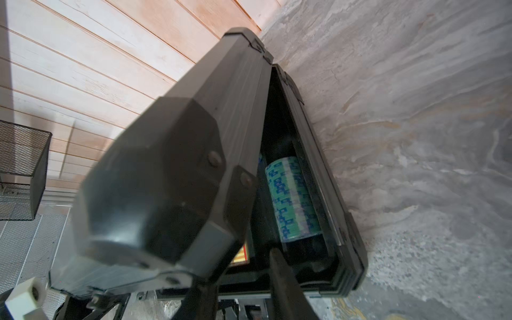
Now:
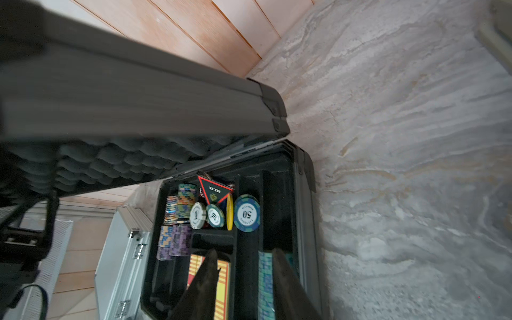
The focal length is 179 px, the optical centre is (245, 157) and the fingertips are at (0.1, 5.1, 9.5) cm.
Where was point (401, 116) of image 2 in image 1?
[406, 62]
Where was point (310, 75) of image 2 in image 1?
[310, 36]
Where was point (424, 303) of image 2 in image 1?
[427, 246]
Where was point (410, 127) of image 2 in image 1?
[415, 72]
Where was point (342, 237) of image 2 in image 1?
[344, 193]
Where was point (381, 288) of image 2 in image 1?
[383, 237]
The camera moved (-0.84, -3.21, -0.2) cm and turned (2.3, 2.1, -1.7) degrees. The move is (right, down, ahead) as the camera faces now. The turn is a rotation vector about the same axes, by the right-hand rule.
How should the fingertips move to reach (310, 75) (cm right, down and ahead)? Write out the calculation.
Same point in image 1: (310, 36)
Lens distortion: small, but non-square pixels can throw off triangulation
Depth by eye ~ 25.7 cm
Right of the camera ~ 9.3 cm
Down from the camera ~ -11.1 cm
From the fingertips = (right, down, depth) - fingertips = (9.3, -11.1, 25.7) - (0.1, 5.1, 9.5) = (9.2, -16.2, 16.2) cm
Is that point where the fingertips would close? no
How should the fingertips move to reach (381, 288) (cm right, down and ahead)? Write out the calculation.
Same point in image 1: (383, 237)
Lens distortion: small, but non-square pixels can throw off triangulation
Depth by eye ~ 14.8 cm
Right of the camera ~ 11.3 cm
Down from the camera ~ 10.1 cm
From the fingertips = (right, down, depth) - fingertips = (11.3, 10.1, 14.8) - (0.1, 5.1, 9.5) = (11.2, 5.0, 5.3) cm
Is that point where the fingertips would close? no
